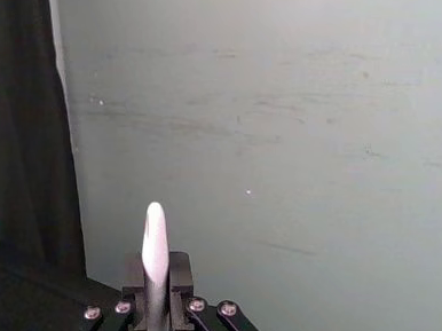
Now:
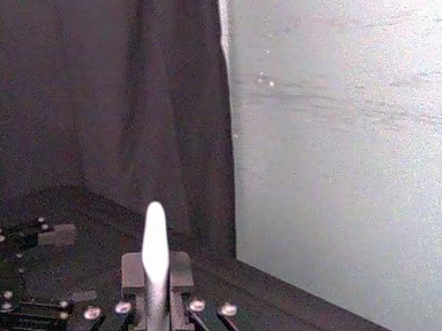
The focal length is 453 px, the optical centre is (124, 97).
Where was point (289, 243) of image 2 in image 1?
[125, 241]
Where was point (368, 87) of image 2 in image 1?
[171, 105]
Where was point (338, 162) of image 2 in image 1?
[155, 168]
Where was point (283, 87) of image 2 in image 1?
[110, 106]
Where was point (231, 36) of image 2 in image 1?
[65, 60]
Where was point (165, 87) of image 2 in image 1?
[7, 110]
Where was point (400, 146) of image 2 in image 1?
[197, 153]
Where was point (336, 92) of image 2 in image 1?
[149, 109]
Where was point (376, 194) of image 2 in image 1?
[184, 193]
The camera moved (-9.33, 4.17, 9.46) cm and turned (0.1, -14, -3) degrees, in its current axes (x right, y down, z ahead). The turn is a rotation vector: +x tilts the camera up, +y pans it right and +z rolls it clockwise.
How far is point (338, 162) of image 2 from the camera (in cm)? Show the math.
Same point in image 1: (155, 168)
Lens distortion: small
Corrected for the turn = (155, 168) rotated by (-0.1, 14, 3) degrees = (266, 177)
Disparity in x = 266 - 338 = -72 px
Pixels from centre = 266 - 124 = 142 px
Depth = (focal length · move right - pixels from centre · move ahead) / disparity = (453 · (-9.33) - 142 · 9.46) / (-72) = (-4226.49 - 1343.32) / (-72) = -5569.81 / (-72) = 77.4 cm
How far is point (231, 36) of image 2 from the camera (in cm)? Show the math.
Same point in image 1: (65, 60)
Lens distortion: small
Corrected for the turn = (65, 60) rotated by (-0.1, 14, 3) degrees = (178, 61)
Disparity in x = 178 - 231 = -53 px
Pixels from centre = 178 - 124 = 54 px
Depth = (focal length · move right - pixels from centre · move ahead) / disparity = (453 · (-9.33) - 54 · 9.46) / (-53) = (-4226.49 - 510.84) / (-53) = -4737.33 / (-53) = 89.4 cm
